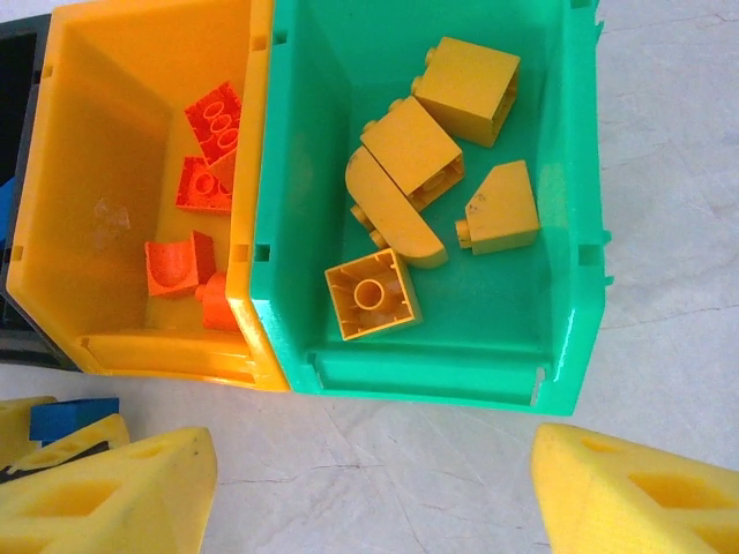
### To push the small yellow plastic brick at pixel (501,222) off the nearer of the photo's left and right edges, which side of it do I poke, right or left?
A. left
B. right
A

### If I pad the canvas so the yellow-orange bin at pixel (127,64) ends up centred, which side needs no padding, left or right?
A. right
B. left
A

